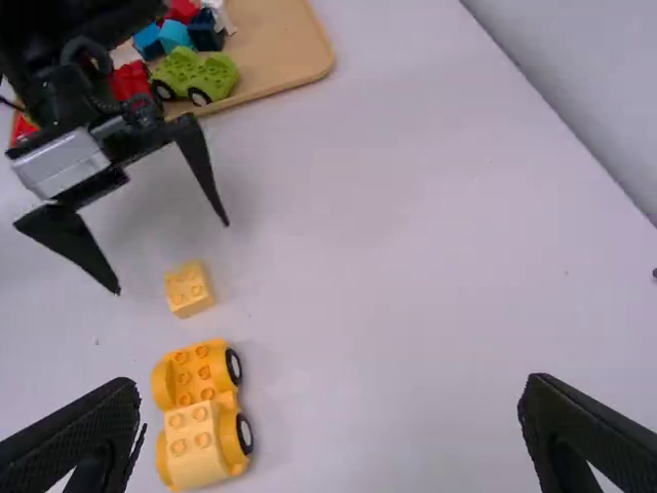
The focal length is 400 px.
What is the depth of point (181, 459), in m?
0.251
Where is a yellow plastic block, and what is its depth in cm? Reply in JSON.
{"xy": [190, 295], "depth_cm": 32.8}
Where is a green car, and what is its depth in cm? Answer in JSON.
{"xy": [186, 74], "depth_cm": 44.5}
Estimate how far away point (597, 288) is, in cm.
31.4
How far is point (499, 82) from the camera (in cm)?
42.8
